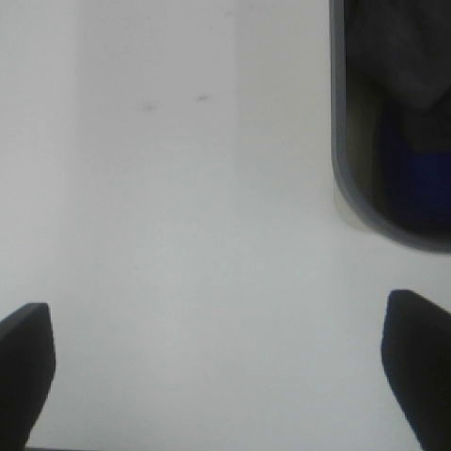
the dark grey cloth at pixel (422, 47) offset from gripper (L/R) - Right 17.5 cm
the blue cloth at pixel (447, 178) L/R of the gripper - Right
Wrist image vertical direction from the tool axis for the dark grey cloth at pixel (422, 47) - Up
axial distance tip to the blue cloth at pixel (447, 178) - 26.5 cm
